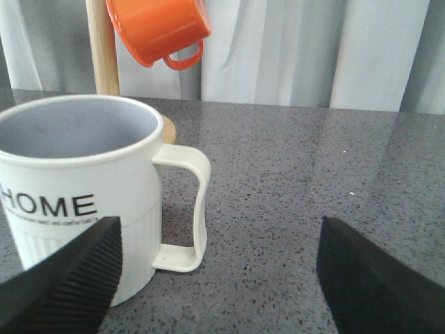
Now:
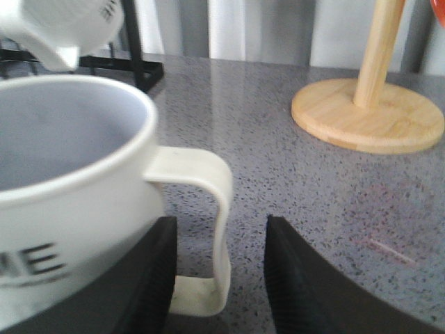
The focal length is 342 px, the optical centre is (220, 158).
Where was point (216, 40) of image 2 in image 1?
[13, 70]
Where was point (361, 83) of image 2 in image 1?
hidden
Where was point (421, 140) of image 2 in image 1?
hidden
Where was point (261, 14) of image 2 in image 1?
[53, 45]
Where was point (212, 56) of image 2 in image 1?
[12, 85]
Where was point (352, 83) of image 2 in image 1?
hidden
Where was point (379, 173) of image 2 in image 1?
hidden
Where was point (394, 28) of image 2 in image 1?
[110, 62]
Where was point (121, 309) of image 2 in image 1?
on the gripper
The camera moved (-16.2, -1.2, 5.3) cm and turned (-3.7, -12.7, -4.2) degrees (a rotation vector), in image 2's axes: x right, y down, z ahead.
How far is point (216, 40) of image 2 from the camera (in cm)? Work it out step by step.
In image 1: (13, 70)
Lens distortion: small
With the camera's turn undone = (13, 70) rotated by (3.7, 12.7, 4.2) degrees = (110, 45)
Parallax in x = 110 - 216 = -106 px
Pixels from centre = 110 - 220 = -110 px
Depth = (focal length * move right - pixels from centre * move ahead) / parallax = (342 * (-16.2) - (-110) * 5.3) / (-106) = (-5540.4 - (-583)) / (-106) = -4957.4 / (-106) = 46.8 cm
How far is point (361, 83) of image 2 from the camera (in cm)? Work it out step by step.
In image 1: hidden, so can't triangulate
Depth by eye ~ 31.3 cm
